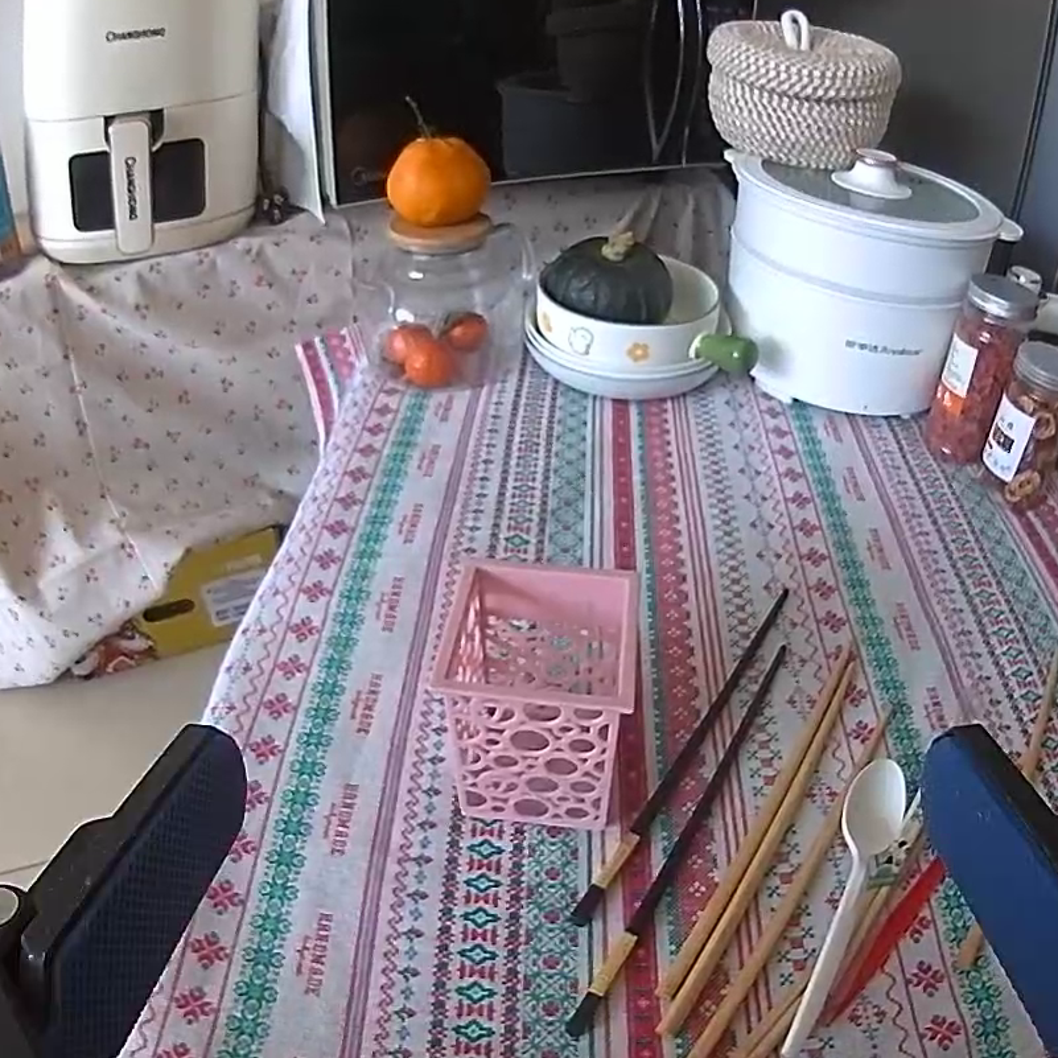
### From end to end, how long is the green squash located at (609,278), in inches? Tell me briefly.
4.1 inches or so.

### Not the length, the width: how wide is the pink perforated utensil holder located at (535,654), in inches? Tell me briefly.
3.0 inches wide.

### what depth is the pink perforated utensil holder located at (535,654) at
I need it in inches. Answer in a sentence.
I'd say 15.0 inches.

